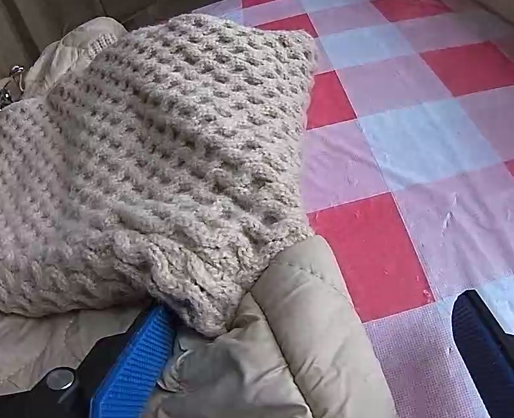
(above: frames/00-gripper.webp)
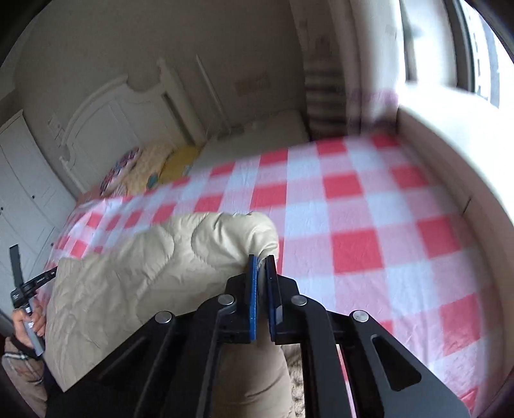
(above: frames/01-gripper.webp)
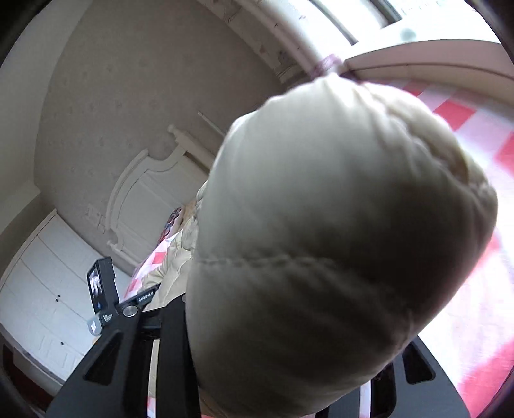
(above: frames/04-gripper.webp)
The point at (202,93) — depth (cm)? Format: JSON {"value_cm": 96.6}
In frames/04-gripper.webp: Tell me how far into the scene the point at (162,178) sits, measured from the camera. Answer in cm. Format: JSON {"value_cm": 124.5}
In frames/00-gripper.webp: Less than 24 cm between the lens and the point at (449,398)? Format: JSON {"value": true}
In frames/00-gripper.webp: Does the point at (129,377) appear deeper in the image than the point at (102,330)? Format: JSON {"value": false}
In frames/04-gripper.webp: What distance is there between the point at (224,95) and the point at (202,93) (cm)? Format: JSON {"value_cm": 12.9}
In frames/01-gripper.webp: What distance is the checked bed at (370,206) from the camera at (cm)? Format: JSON {"value_cm": 22.1}
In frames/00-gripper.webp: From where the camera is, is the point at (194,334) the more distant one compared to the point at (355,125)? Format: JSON {"value": false}
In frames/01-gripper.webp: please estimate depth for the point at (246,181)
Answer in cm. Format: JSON {"value_cm": 33.9}
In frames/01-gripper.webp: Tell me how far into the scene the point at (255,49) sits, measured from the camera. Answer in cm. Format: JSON {"value_cm": 68.0}
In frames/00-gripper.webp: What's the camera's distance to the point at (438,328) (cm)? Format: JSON {"value_cm": 12.2}
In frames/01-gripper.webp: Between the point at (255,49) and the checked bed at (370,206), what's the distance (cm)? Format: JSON {"value_cm": 89.4}
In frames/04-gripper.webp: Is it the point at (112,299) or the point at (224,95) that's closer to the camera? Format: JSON {"value": "point at (112,299)"}
